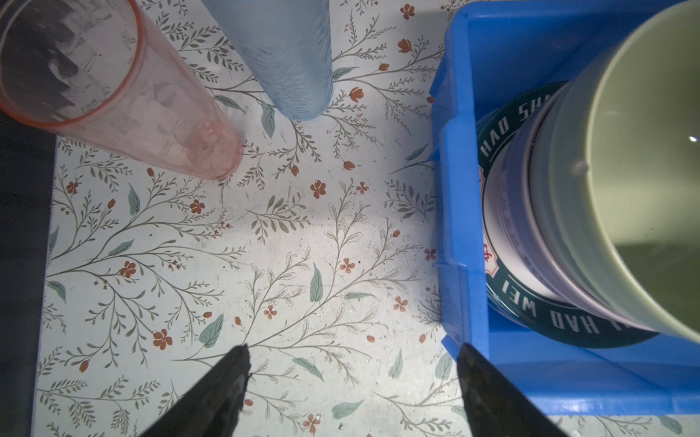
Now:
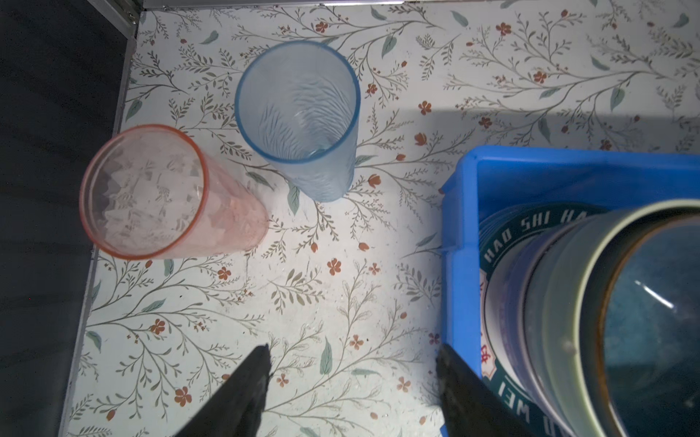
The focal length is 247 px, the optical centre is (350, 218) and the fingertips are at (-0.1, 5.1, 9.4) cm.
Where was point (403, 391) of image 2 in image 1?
[400, 311]
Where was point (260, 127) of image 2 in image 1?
out of view
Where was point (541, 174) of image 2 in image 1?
[543, 39]
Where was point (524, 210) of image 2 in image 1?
[521, 95]
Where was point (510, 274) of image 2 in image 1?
[508, 160]
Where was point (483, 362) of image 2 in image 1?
[485, 261]
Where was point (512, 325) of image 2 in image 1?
[517, 211]
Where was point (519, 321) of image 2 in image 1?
[525, 200]
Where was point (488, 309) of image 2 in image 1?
[487, 207]
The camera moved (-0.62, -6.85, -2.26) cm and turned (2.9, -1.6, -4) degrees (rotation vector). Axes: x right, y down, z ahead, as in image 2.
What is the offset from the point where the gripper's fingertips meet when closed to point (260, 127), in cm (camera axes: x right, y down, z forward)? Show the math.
Match in image 1: out of view, so can't triangulate
Depth by eye: about 19.2 cm
Right of the camera: about -7.0 cm
Down from the camera: about -6.7 cm
Offset = (right, down, depth) - fingertips = (-7.0, -6.7, 19.2) - (-0.1, 5.1, 9.4) = (-6.9, -11.8, 9.8) cm
Between the fingers? no
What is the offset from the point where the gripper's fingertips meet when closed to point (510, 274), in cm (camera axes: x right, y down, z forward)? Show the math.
Match in image 1: (508, 160)
Lens distortion: small
Without the rotation = (508, 160) rotated by (-2.9, 1.6, 4) degrees = (520, 184)
Disparity in y = 184 - 274 = -90 px
Pixels from centre = 184 - 218 = -34 px
Depth = (focal length * move down - pixels from centre * move ahead) / disparity = (247 * (-6.85) - (-34) * (-2.26)) / (-90) = (-1691.95 - 76.84) / (-90) = -1768.79 / (-90) = 19.7 cm
Right of the camera: about 12.8 cm
Down from the camera: about 4.2 cm
Offset = (right, down, depth) - fingertips = (12.8, 4.2, 19.7) - (-0.1, 5.1, 9.4) = (12.9, -0.9, 10.3) cm
Between the fingers? no
